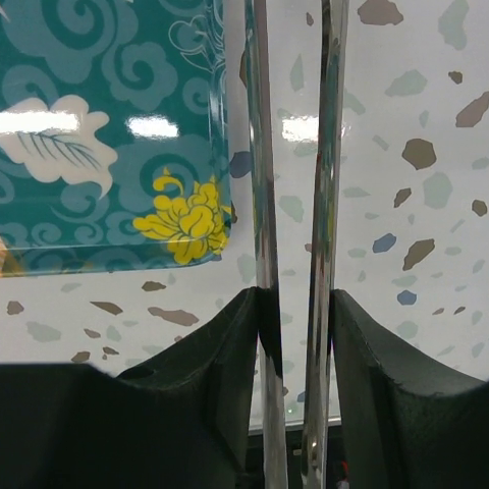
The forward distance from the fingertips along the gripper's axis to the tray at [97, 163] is 7 cm.
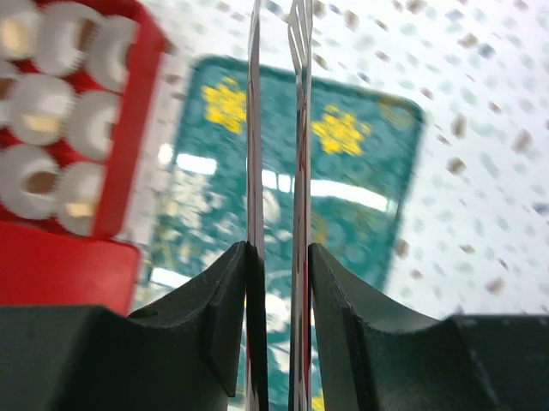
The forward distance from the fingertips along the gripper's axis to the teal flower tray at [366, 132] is 23 cm.
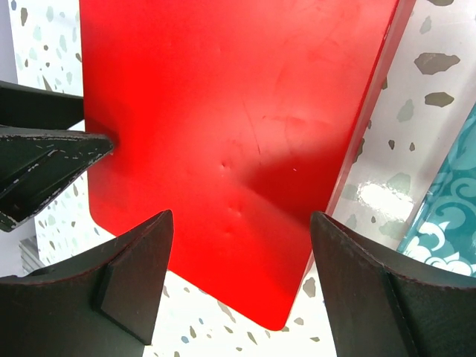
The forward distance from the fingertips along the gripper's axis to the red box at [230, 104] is 6 cm.
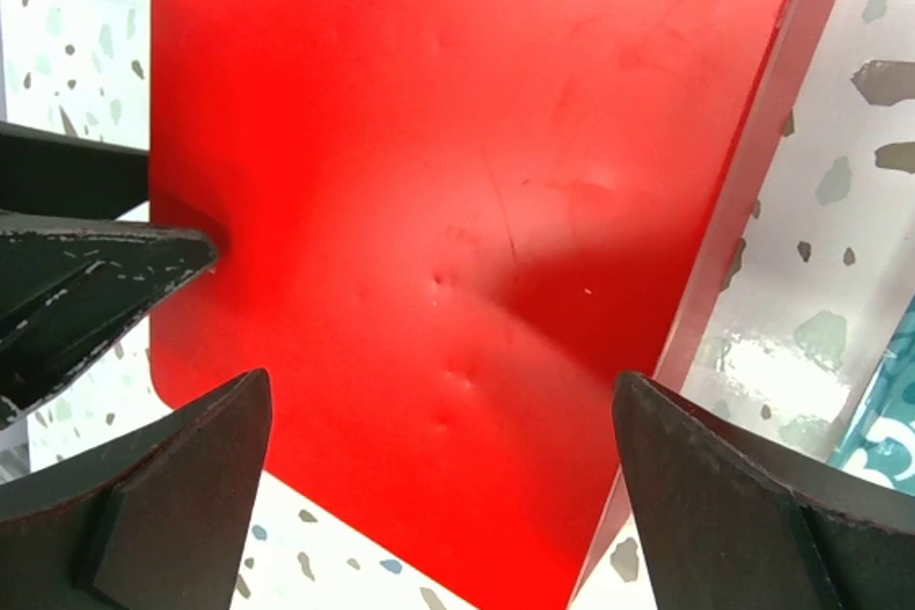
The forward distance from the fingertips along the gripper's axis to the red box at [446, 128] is 7 cm.
